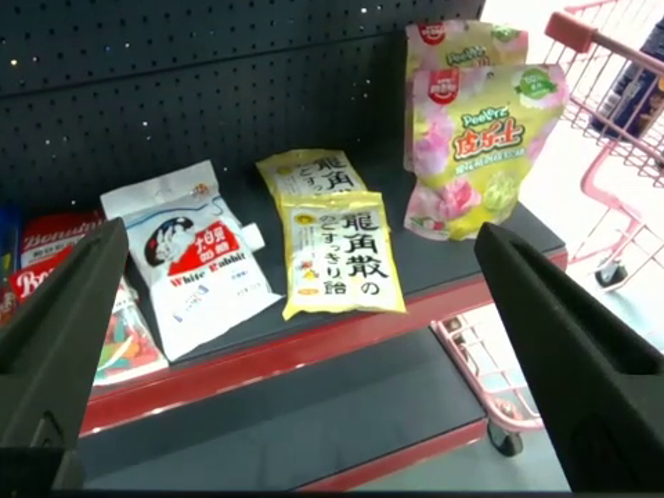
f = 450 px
If the frame stays fixed, which way must the picture move to put the white snack bag at (190, 244) in the centre, left or right?
A: right
B: left
A
Would it be wrong to say the white snack bag at (190, 244) is in the left half of the picture?
A: yes
B: no
B
